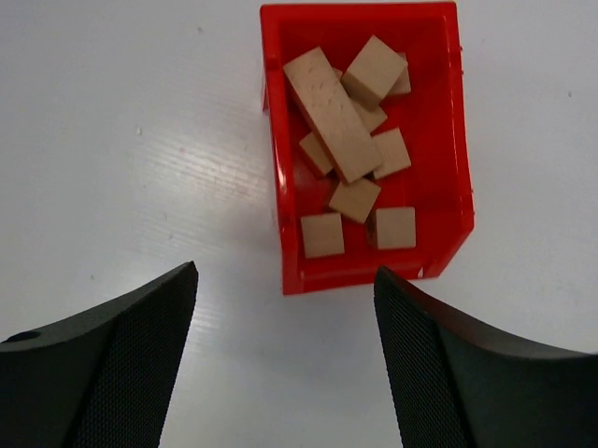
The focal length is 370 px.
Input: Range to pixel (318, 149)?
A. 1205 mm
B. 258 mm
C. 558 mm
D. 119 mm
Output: B. 258 mm
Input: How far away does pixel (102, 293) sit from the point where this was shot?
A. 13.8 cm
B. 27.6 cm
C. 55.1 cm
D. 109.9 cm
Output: B. 27.6 cm
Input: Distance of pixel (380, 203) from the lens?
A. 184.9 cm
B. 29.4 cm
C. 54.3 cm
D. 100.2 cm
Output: B. 29.4 cm
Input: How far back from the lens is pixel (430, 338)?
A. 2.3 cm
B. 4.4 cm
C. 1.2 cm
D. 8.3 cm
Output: D. 8.3 cm
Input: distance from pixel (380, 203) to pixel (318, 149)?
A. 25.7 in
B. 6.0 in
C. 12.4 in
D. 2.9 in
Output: D. 2.9 in
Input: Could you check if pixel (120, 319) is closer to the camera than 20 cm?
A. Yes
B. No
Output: A. Yes
